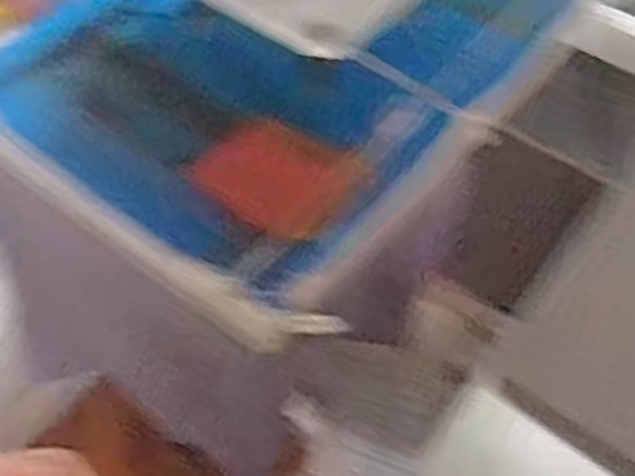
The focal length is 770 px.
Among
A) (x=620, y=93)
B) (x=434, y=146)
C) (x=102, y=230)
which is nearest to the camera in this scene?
(x=102, y=230)

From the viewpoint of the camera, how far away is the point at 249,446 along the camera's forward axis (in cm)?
134.3

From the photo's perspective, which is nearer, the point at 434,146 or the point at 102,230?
the point at 102,230

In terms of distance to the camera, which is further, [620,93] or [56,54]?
[620,93]

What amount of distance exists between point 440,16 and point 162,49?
10.90 inches

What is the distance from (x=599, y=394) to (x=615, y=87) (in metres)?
0.359

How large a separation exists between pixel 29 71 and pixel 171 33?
0.139 metres

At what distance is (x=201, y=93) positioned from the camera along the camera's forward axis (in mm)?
720

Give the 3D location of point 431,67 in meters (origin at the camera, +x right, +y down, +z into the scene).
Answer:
(0.107, -0.162, 0.737)

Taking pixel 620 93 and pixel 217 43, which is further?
pixel 620 93

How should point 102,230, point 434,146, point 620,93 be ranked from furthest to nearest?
point 620,93 → point 434,146 → point 102,230

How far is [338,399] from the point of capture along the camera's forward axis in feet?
4.341

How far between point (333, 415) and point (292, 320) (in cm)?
77.2

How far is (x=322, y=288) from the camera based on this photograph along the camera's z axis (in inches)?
24.35

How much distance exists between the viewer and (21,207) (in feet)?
3.833

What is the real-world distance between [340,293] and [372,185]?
0.097 meters

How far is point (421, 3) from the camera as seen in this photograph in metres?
0.769

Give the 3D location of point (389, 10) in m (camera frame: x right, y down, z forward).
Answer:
(0.068, -0.220, 0.748)

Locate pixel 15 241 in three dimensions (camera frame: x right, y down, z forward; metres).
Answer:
(-0.474, 0.006, 1.186)

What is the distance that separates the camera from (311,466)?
133.7 cm

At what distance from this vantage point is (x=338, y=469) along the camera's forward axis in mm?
1330

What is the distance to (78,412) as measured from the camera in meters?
1.387

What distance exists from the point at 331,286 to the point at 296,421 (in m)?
0.760
